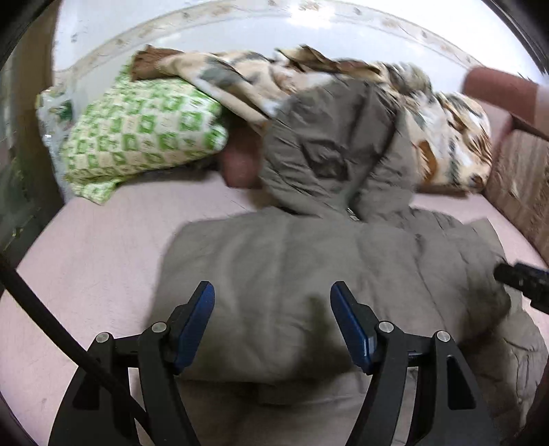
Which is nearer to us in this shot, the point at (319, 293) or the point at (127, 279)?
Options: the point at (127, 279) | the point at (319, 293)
the point at (319, 293)
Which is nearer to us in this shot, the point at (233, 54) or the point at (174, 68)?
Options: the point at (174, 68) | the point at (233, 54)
the point at (174, 68)
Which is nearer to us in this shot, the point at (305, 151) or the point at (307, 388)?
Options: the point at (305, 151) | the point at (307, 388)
the point at (307, 388)
